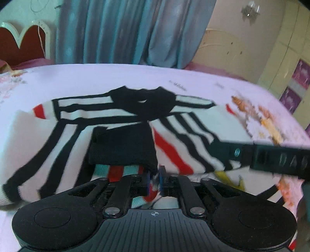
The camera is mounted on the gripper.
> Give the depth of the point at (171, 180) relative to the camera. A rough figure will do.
4 inches.
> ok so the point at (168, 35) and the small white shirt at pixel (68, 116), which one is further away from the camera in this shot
The point at (168, 35).
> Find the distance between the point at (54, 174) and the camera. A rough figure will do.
5 inches.
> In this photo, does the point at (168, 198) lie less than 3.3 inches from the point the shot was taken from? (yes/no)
No.
